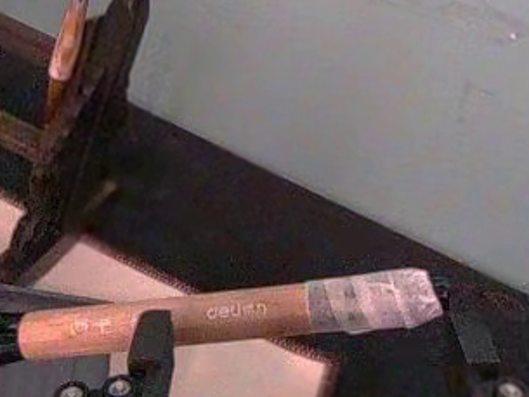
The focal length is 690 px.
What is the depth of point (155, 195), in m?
0.412
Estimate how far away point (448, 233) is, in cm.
47.3
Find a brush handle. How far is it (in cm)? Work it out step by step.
Pixel: (392, 299)
Endpoints: (17, 341), (435, 294)
Apparent size = √((435 − 17)² + (341 − 294)²) = 421 px
Physical size ≈ 10.7 cm
Distance from the camera = focal length × physical size / apparent size = 690 × 10.7 / 421 = 17.5 cm
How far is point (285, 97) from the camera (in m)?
0.471
